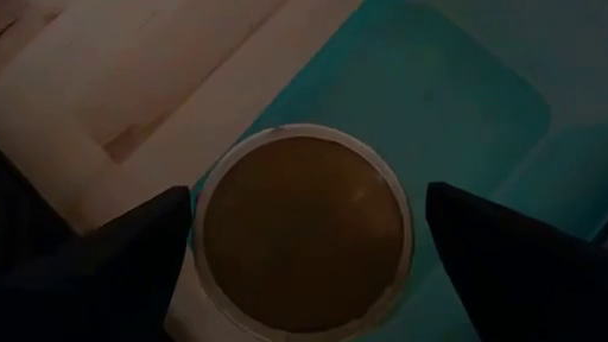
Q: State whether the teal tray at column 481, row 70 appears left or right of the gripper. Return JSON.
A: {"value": "right"}
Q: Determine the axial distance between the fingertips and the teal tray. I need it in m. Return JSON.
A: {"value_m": 0.125}
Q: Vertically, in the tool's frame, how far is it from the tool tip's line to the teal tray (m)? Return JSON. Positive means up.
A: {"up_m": 0.013}
